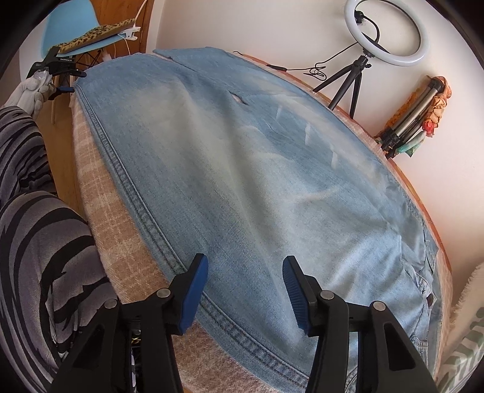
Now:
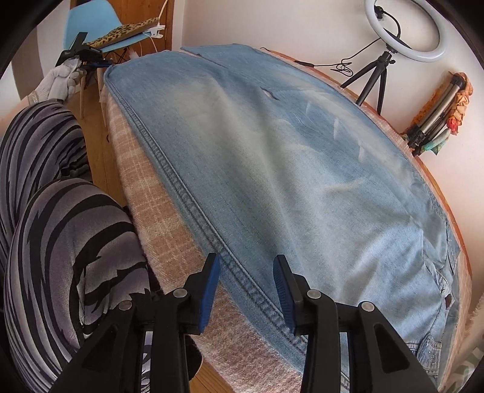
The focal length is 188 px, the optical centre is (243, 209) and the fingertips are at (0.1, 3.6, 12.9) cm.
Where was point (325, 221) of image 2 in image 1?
[297, 234]
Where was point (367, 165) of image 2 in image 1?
[340, 171]
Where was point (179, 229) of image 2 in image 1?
[141, 251]
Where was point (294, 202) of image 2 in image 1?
[263, 217]
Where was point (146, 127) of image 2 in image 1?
[107, 136]
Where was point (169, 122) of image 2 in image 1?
[131, 131]
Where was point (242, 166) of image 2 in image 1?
[206, 179]
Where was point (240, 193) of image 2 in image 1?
[205, 209]
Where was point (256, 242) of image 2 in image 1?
[223, 263]
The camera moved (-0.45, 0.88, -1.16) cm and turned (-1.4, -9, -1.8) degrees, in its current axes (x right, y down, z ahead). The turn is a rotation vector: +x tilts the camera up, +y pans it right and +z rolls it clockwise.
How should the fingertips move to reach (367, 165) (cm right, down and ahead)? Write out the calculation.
Match in image 1: (340, 171)
Lens distortion: too large to triangulate
Estimated depth ≈ 21.3 cm
Right of the camera ≈ 17.0 cm
Down from the camera ≈ -6.0 cm
Offset = (right, down, depth) − fingertips = (17.0, -6.0, 21.3) − (0.1, 3.6, 12.9) = (16.9, -9.6, 8.4) cm
Would closing now pinch that exact spot? no
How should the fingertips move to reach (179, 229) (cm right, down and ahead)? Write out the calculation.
Match in image 1: (141, 251)
Lens distortion: too large to triangulate
Estimated depth ≈ 13.4 cm
Right of the camera ≈ -4.8 cm
Down from the camera ≈ 1.6 cm
Offset = (right, down, depth) − fingertips = (-4.8, 1.6, 13.4) − (0.1, 3.6, 12.9) = (-4.9, -2.0, 0.5) cm
Would closing now pinch that exact spot? no
